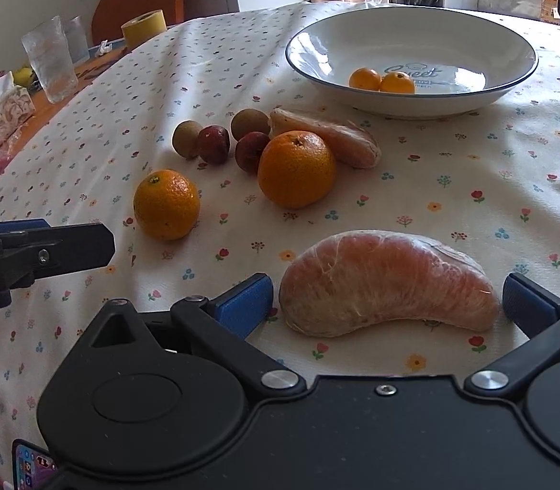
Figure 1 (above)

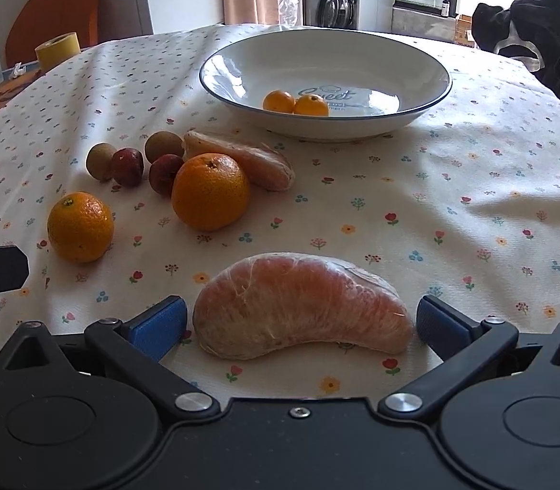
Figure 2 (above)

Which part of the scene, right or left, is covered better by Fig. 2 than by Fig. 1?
right

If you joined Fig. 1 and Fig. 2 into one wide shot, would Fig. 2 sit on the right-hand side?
yes

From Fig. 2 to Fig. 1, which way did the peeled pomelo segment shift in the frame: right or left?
right

